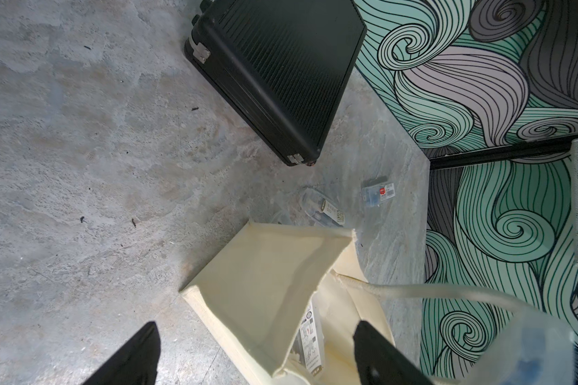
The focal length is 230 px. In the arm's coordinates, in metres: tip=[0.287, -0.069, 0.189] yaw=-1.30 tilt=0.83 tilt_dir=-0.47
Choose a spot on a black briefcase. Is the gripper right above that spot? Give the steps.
Black briefcase: at (273, 45)
Where the gripper would land: (152, 266)
Error right in the picture ≈ 0.112 m
Error up in the picture ≈ 0.246 m
Picture right, in the arm's axes = (cos(yaw), sin(yaw)) = (cos(-1.30), sin(-1.30)) = (0.267, -0.964)
Picture up, in the arm's axes = (-sin(yaw), cos(yaw)) = (0.964, 0.267)
Move = error right * picture right + error up * picture up = 0.112 * (0.267, -0.964) + 0.246 * (0.964, 0.267) = (0.267, -0.042) m
Goal = tip + move = (0.287, -0.069) + (0.267, -0.042) = (0.554, -0.111) m
Distance to move = sqrt(0.267^2 + (-0.042)^2) = 0.270 m
Lined up (within 0.02 m)? 0.270 >= 0.02, so no
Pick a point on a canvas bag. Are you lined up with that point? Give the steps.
Canvas bag: at (250, 293)
Where the gripper would land: (152, 266)
Error right in the picture ≈ 0.061 m
Error up in the picture ≈ -0.016 m
Picture right, in the arm's axes = (cos(yaw), sin(yaw)) = (cos(-1.30), sin(-1.30)) = (0.267, -0.964)
Picture up, in the arm's axes = (-sin(yaw), cos(yaw)) = (0.964, 0.267)
Move = error right * picture right + error up * picture up = 0.061 * (0.267, -0.964) + (-0.016) * (0.964, 0.267) = (0.001, -0.063) m
Goal = tip + move = (0.287, -0.069) + (0.001, -0.063) = (0.288, -0.132) m
Distance to move = sqrt(0.001^2 + (-0.063)^2) = 0.063 m
Lined up (within 0.02 m)? 0.063 >= 0.02, so no
